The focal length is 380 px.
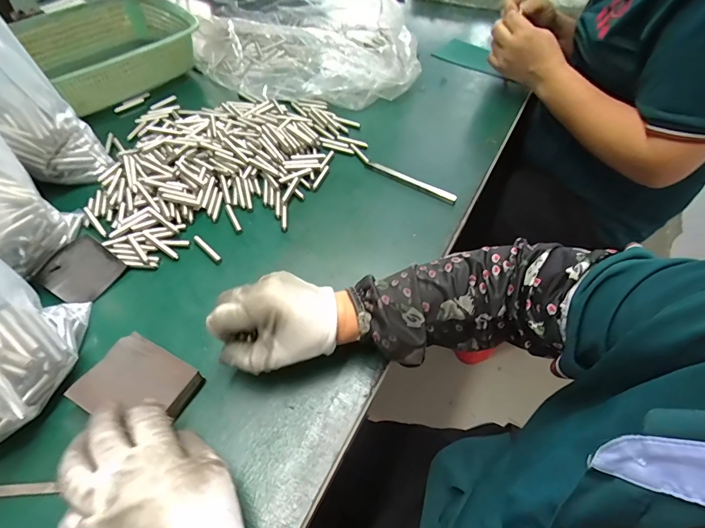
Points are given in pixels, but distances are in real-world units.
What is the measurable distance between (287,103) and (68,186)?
34.7 centimetres

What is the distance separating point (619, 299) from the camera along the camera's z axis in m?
0.257

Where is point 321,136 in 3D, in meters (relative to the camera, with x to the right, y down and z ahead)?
(-0.047, -0.195, 0.585)

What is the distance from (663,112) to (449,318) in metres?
0.452

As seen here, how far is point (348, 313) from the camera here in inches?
13.25

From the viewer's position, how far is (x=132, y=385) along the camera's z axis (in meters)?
0.313

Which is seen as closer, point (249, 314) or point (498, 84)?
point (249, 314)

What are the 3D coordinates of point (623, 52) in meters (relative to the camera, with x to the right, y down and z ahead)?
(0.412, -0.322, 0.583)

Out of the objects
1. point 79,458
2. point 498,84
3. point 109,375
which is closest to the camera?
point 79,458

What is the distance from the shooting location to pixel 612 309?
258mm

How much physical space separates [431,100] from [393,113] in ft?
0.276

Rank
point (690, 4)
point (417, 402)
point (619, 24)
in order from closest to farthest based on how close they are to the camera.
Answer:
point (690, 4)
point (619, 24)
point (417, 402)

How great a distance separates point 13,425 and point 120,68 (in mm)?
532

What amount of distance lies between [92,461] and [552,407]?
0.347 metres

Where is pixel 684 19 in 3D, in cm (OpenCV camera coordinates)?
(41.1, -30.3, 47.5)

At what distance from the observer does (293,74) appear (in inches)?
25.74

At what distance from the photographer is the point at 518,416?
107.6 centimetres

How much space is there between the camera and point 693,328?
0.684 ft

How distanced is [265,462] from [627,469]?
24.2cm

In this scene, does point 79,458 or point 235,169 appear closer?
point 79,458

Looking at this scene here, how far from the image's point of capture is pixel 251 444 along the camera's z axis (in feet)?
1.030

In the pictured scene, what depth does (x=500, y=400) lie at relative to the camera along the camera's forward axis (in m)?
1.091

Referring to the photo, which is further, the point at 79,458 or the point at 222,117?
the point at 222,117
